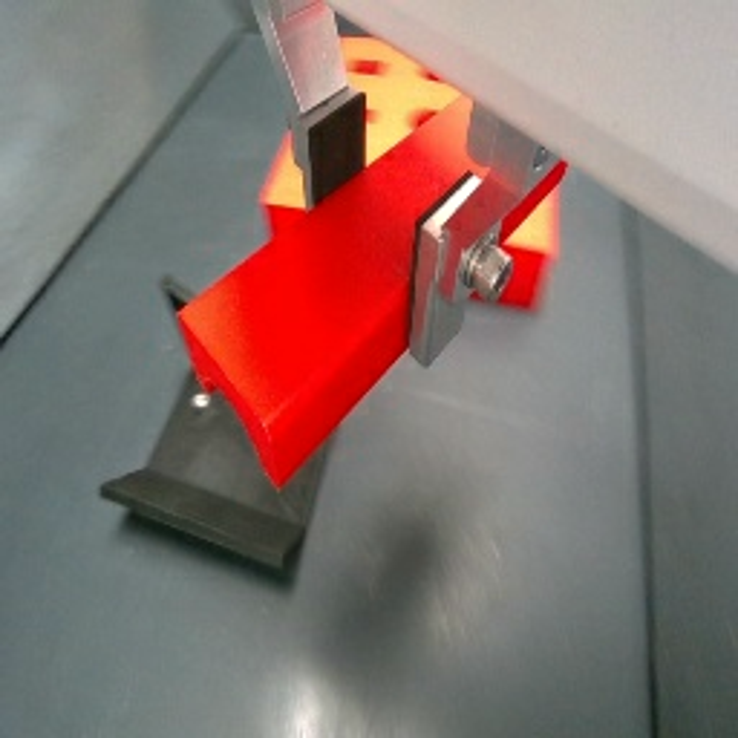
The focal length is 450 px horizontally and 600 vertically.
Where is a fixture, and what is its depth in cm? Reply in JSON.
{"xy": [209, 488], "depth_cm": 30.0}
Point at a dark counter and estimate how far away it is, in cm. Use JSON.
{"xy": [549, 621], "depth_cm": 26.1}
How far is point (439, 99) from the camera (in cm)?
43.2
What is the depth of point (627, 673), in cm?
24.7
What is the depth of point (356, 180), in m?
0.157
